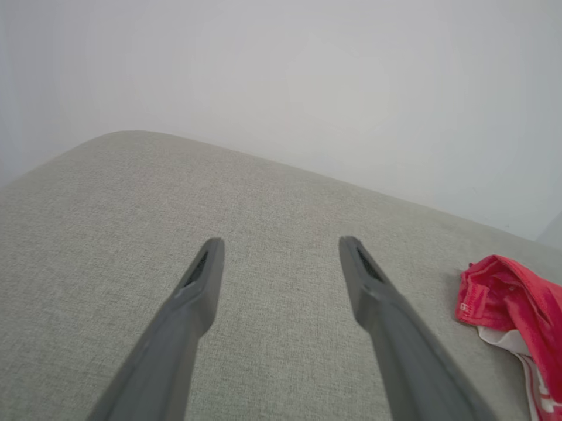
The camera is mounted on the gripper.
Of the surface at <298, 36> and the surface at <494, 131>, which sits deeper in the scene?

The surface at <494, 131>

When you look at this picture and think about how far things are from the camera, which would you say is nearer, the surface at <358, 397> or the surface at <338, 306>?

The surface at <358, 397>

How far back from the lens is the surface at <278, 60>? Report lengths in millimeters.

552 mm

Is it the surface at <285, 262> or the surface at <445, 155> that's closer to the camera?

The surface at <285, 262>

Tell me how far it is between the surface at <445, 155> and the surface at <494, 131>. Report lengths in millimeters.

111 mm

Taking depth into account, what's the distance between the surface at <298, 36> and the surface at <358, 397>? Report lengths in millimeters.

565 mm

